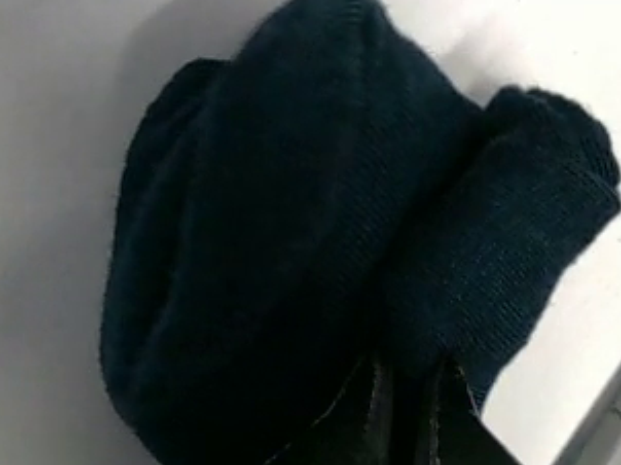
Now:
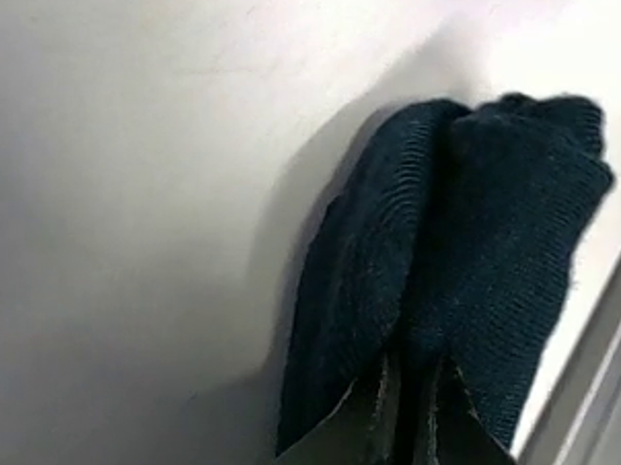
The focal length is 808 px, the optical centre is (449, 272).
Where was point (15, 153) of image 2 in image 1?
[100, 81]
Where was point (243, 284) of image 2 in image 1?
hidden
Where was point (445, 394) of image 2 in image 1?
on the gripper
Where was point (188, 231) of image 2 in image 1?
hidden
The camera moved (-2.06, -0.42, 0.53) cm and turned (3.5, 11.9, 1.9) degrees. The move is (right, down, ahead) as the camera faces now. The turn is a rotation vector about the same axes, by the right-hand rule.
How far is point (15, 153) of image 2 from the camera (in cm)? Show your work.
Same point in image 1: (100, 81)
Lens distortion: small
Without the rotation = (100, 81) rotated by (-3.5, -11.9, -1.9) degrees = (-122, 128)
Parallax in x = -122 - 15 = -137 px
Pixels from centre = -122 - 449 = -571 px
Depth = (focal length * move right - pixels from centre * move ahead) / parallax = (808 * (-2.06) - (-571) * 0.53) / (-137) = (-1664.48 - (-302.63)) / (-137) = -1361.85 / (-137) = 9.9 cm
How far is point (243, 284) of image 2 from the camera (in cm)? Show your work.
Same point in image 1: hidden, so can't triangulate
Estimated depth ≈ 13.3 cm
